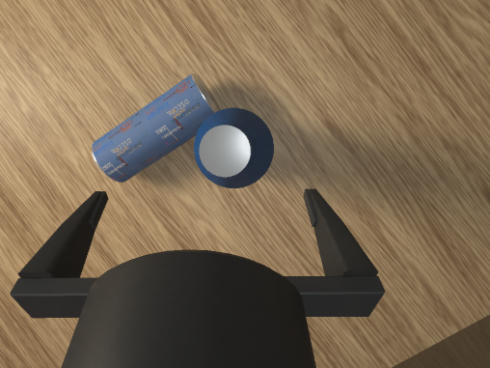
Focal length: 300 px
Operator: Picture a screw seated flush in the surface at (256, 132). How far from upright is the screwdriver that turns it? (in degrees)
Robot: 62 deg
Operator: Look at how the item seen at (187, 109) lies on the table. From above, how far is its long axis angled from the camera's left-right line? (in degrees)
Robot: 31 deg
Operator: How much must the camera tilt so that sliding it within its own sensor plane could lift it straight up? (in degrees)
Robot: 81 deg
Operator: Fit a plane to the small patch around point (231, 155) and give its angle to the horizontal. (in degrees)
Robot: 0 deg
